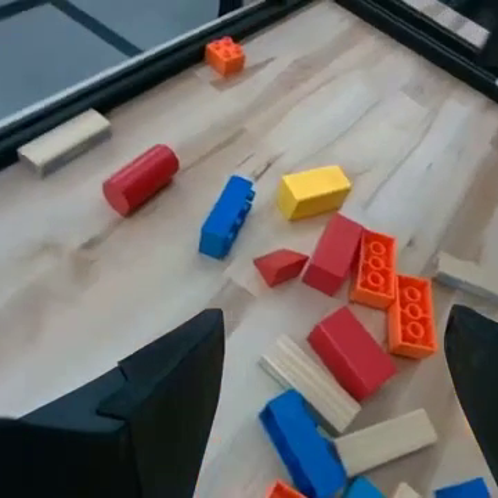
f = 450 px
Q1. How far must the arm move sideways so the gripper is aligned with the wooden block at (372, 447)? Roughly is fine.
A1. 4 cm right

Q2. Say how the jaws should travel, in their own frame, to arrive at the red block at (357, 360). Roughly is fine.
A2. 4 cm right, then 12 cm down, then 17 cm forward

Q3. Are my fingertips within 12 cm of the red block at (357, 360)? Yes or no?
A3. no

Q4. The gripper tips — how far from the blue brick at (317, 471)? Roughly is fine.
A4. approximately 19 cm

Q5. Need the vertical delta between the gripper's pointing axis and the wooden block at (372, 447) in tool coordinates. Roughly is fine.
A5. 17 cm down

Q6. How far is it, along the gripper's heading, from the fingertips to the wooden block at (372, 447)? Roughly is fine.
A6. approximately 14 cm

